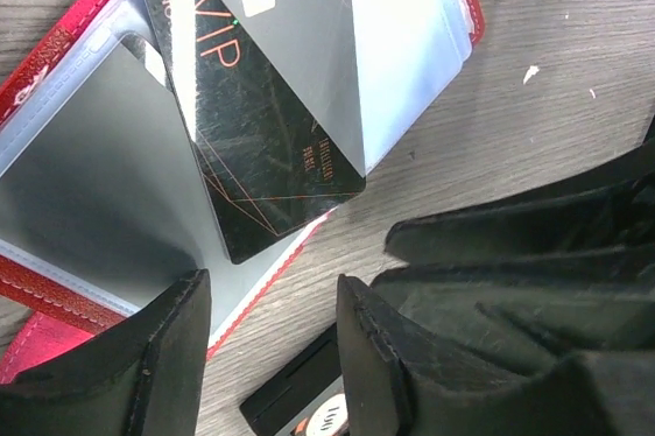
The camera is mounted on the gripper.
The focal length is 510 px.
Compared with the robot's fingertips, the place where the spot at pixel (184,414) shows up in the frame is lower.
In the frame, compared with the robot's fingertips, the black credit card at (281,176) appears higher.
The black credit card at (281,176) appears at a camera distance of 146mm.
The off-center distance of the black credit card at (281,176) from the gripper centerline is 4mm to the right.
